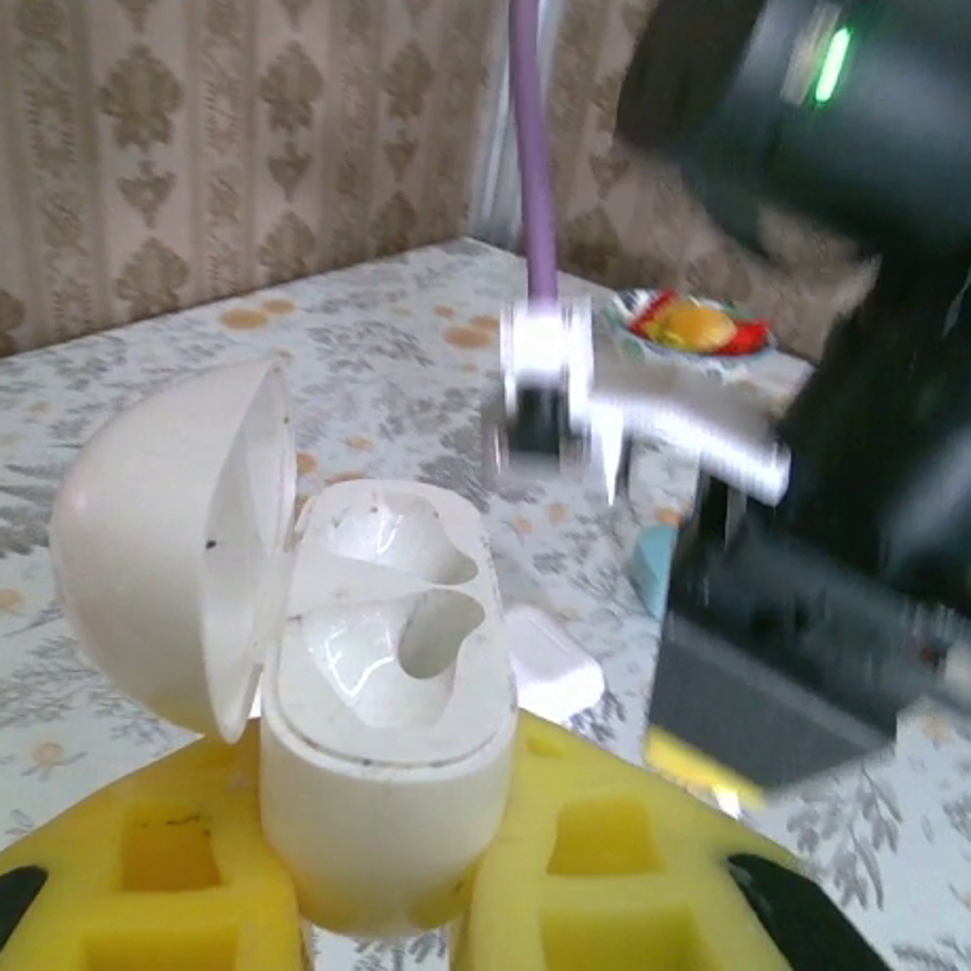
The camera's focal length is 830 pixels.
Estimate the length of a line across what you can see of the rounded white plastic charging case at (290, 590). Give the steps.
Physical size ≈ 4.3 cm
Opposite edges: (136, 405), (493, 836)
Size in pixels = √((493 - 136)² + (836 - 405)²) = 560 px
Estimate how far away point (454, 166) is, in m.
0.865
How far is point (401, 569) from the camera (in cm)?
8.2
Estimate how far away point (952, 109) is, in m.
0.136
